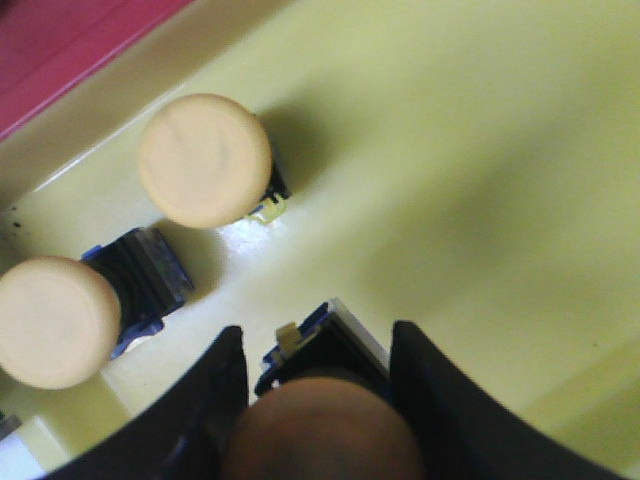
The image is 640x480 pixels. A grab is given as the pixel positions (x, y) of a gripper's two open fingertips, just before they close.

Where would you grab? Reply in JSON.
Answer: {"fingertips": [[197, 253], [249, 81]]}

